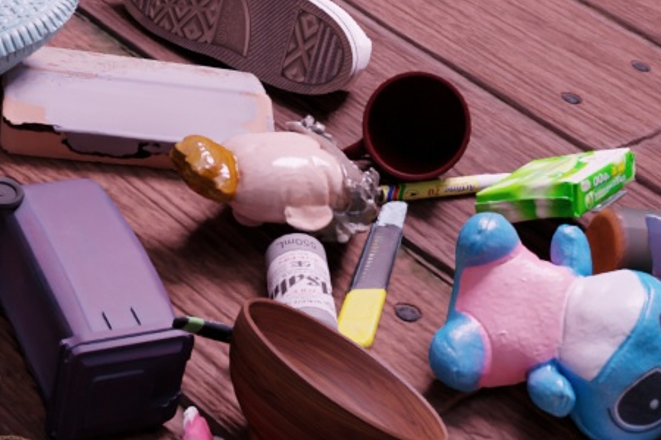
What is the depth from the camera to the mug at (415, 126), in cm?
111.0
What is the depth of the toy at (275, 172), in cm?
99.0
